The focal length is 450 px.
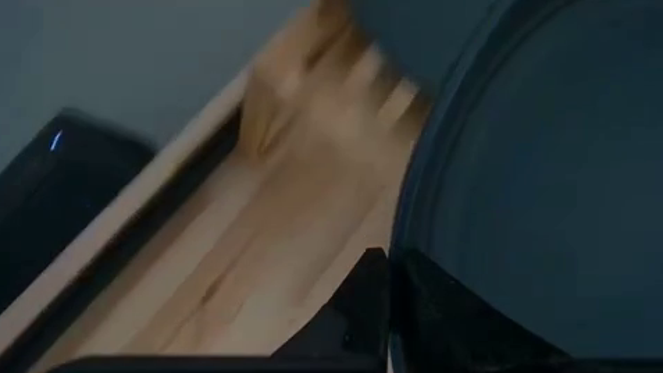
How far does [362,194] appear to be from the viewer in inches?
16.92

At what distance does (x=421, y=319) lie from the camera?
3.07 inches

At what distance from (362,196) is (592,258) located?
0.974 ft

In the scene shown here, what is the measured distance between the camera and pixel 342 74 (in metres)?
0.258

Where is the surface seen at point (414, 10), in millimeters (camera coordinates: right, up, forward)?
(48, 100, 255)

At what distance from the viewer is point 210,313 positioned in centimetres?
37.5

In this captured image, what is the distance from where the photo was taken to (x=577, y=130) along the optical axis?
0.129 m

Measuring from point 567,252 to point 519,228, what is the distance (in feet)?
0.065

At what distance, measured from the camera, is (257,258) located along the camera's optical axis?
395 mm

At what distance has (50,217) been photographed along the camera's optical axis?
0.392 meters

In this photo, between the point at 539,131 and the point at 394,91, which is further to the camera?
the point at 394,91

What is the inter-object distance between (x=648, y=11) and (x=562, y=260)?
0.077 m

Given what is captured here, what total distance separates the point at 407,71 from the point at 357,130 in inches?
1.78

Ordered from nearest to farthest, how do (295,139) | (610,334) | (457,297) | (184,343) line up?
(457,297) < (610,334) < (184,343) < (295,139)

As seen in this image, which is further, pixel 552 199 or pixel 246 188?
pixel 246 188

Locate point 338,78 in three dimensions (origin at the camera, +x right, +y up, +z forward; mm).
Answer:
(4, 61, 257)

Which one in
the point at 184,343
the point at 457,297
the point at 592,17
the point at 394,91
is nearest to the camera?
the point at 457,297

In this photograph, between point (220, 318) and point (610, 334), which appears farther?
point (220, 318)

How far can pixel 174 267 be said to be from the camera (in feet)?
1.231

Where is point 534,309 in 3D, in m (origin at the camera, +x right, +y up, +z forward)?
(0.063, -0.038, 0.135)

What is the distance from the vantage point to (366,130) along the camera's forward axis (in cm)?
25.5

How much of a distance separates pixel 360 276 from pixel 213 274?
318mm

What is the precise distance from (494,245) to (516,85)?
46 mm
